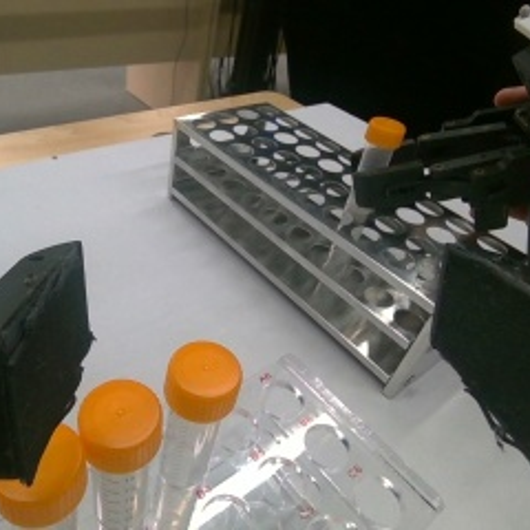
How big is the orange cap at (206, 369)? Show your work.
True size ≈ 2.2 cm
Edges: (190, 420), (215, 342)
Apparent size = √((215 − 190)² + (420 − 342)²) = 82 px
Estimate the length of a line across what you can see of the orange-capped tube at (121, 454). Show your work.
True size ≈ 1.6 cm
Edges: (87, 454), (153, 454)
Apparent size = 153 − 87 = 66 px
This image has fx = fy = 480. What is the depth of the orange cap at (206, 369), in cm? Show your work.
Distance from the camera = focal length × true size ÷ apparent size = 480 × 2.2 ÷ 82 = 12.9 cm
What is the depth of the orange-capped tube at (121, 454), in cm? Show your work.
Distance from the camera = focal length × true size ÷ apparent size = 480 × 1.6 ÷ 66 = 11.6 cm
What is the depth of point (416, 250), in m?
0.28
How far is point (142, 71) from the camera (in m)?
2.21
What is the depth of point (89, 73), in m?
2.47
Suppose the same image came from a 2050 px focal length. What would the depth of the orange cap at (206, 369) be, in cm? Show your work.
Distance from the camera = focal length × true size ÷ apparent size = 2050 × 2.2 ÷ 82 = 55.0 cm
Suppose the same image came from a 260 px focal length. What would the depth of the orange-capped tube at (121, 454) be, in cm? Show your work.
Distance from the camera = focal length × true size ÷ apparent size = 260 × 1.6 ÷ 66 = 6.3 cm
